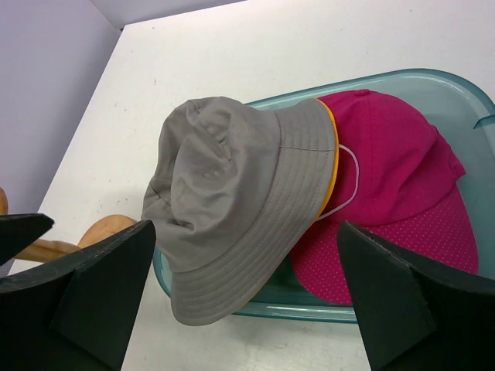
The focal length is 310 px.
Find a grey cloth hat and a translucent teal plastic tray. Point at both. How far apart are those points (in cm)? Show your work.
Grey cloth hat: at (237, 187), depth ≈ 23.7 cm
Translucent teal plastic tray: at (452, 103), depth ≈ 29.0 cm
Offset in the image plane ≈ 22.0 cm
Depth offset = 29.0 − 23.7 = 5.3 cm
Straight-line distance = √(offset in the image plane² + depth offset²) = √(22.0² + 5.3²) = 22.6 cm
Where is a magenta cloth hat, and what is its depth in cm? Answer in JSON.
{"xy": [407, 200], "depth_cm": 26.4}
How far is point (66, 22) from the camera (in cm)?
69.8
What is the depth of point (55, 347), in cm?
7.4
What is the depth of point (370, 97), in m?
0.288
